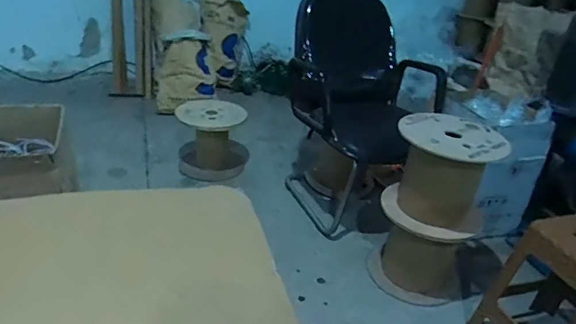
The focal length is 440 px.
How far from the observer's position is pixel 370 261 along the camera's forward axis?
1.778m

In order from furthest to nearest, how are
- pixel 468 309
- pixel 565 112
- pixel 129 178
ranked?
pixel 129 178 → pixel 565 112 → pixel 468 309

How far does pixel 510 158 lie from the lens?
1.607 meters

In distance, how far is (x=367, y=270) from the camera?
1.765m

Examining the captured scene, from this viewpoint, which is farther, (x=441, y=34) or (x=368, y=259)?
(x=441, y=34)

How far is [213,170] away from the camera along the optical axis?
7.779 feet

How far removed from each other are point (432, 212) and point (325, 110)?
0.549m

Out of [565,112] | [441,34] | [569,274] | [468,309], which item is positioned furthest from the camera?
[441,34]

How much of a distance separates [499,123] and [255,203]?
118.9 cm

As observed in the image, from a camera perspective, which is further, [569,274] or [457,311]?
[457,311]

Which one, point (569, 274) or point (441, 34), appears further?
point (441, 34)

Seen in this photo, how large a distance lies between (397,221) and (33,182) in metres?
1.132

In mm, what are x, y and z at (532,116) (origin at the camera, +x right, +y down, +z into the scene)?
(956, -179, 1726)

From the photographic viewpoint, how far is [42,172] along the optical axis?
3.760 ft

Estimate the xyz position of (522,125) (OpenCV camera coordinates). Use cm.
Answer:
(90.8, -14.1, 171.1)

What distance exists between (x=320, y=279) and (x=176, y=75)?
5.469ft

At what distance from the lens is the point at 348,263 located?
1819mm

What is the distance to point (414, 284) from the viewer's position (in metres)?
1.800

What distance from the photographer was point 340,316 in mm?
1553

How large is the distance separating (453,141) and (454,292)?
732mm

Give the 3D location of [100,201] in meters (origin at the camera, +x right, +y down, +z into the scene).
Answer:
(-0.297, 0.062, 0.698)

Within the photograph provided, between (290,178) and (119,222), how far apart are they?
1.634 m

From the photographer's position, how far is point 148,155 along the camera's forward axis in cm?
222.5
